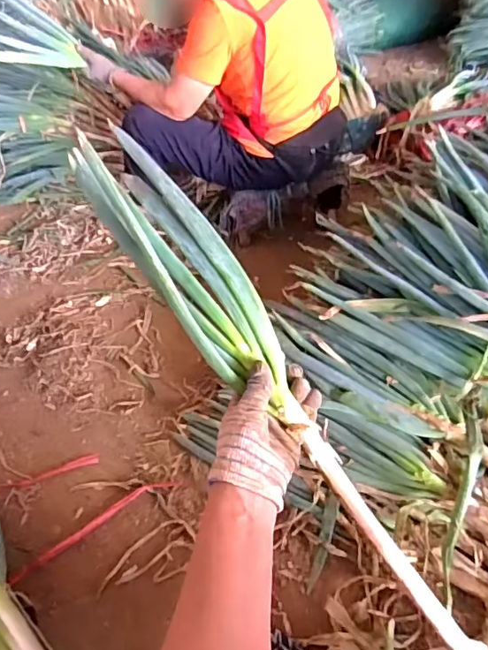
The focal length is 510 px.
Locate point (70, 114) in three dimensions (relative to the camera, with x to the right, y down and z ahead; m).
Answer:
(-0.688, -0.828, 2.045)

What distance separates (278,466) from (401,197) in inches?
32.07

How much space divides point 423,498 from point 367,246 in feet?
1.736

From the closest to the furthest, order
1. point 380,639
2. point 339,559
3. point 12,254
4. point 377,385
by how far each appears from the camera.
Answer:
point 380,639
point 339,559
point 377,385
point 12,254

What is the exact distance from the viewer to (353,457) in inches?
37.35

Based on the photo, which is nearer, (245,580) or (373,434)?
(245,580)

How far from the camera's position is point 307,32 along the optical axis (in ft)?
4.423

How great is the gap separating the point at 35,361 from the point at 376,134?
150.1cm

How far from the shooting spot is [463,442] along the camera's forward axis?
0.912 meters

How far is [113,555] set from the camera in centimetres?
92.4

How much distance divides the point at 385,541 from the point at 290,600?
434 mm

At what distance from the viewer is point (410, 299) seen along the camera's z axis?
1.021 m

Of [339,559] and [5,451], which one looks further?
[5,451]

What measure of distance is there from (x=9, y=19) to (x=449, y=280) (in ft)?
4.380

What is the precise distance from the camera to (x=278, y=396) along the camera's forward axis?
20.43 inches

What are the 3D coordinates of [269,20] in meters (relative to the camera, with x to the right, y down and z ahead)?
(0.059, -0.726, 1.274)

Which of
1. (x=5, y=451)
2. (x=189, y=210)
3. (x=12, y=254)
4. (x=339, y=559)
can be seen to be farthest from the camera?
(x=12, y=254)

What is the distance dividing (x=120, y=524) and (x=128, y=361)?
1.474 ft

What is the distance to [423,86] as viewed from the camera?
2.370m

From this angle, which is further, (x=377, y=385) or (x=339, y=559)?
(x=377, y=385)

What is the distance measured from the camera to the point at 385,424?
0.938 m

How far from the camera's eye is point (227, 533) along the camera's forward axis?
0.418m

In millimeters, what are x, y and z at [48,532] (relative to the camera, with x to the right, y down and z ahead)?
(-382, 408, 967)
